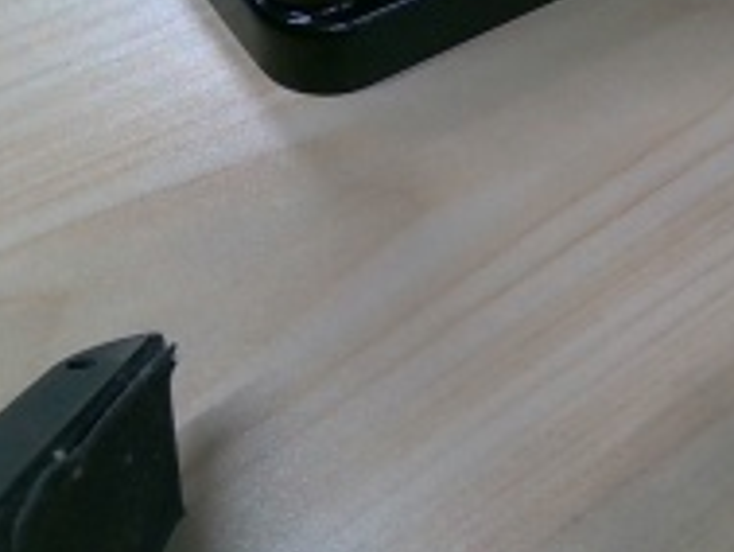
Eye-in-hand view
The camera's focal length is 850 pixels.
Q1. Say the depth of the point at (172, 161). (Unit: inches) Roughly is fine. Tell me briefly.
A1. Close to 5 inches.

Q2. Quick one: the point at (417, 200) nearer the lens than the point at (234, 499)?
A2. no

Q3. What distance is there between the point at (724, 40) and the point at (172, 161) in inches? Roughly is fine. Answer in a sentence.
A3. I get 4 inches.

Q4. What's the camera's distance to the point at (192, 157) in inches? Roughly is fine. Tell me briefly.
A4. 5 inches from the camera.

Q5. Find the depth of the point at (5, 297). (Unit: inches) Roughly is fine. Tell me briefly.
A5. Maybe 5 inches.

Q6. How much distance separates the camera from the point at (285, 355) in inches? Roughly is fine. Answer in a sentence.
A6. It's about 4 inches away.

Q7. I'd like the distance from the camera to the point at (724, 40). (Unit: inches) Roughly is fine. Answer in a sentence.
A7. The camera is 6 inches from the point at (724, 40).

